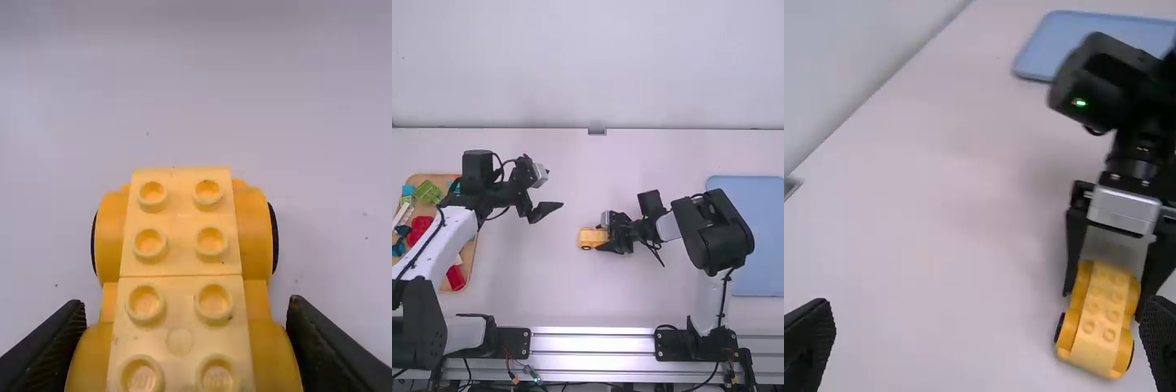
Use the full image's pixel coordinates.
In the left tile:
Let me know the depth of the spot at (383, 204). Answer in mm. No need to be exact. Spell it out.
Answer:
One hundred thirty-seven millimetres.
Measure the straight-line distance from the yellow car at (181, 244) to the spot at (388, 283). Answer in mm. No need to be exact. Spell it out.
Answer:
Eighty-three millimetres.
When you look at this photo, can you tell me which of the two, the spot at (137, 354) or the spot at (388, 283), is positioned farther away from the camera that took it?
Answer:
The spot at (388, 283).
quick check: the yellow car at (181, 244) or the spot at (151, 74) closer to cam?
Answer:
The yellow car at (181, 244).
